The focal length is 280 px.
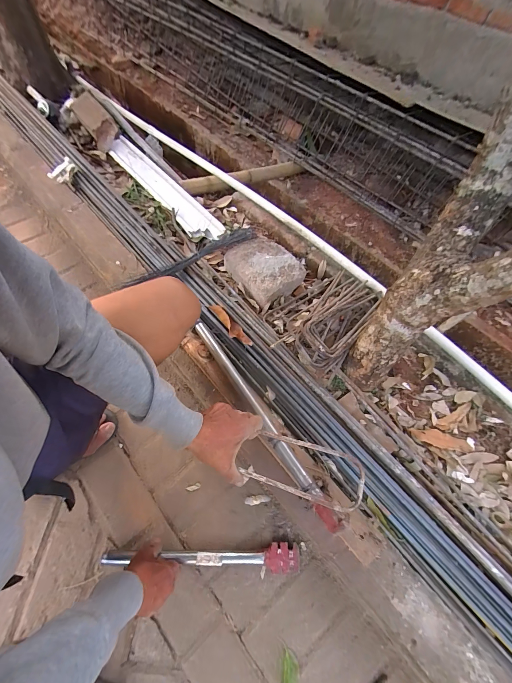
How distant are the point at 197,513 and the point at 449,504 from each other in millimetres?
545

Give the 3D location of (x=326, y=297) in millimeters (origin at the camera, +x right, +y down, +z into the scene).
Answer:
(200, -119, 823)

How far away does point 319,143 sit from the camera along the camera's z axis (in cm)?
138.3

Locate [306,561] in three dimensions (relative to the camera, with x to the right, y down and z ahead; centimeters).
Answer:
(10.4, 46.7, 56.6)

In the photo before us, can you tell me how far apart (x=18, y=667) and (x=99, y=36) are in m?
2.300

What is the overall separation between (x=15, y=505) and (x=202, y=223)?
2.701 ft

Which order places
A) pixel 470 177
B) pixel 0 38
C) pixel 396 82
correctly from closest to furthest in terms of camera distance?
pixel 470 177 < pixel 0 38 < pixel 396 82

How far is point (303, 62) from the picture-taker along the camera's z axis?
1091 millimetres

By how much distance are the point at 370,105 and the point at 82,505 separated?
162.1 cm

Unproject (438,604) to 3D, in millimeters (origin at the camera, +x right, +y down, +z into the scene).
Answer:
(313, 455, 464)

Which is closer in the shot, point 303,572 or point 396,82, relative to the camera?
point 303,572

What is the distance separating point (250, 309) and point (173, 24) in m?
1.360

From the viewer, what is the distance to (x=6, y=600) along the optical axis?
0.479 meters

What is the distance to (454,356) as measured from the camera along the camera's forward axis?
746 millimetres

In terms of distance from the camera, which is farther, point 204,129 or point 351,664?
point 204,129

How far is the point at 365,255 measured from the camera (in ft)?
4.121

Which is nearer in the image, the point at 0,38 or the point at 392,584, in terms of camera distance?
the point at 392,584

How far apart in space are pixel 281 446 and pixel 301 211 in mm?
1160

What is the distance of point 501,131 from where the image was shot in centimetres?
47.8

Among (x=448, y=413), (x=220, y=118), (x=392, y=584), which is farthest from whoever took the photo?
(x=220, y=118)

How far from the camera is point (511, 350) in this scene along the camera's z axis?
1.039 metres

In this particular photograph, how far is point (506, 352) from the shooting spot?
3.432 feet

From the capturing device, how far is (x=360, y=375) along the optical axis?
67.9 cm
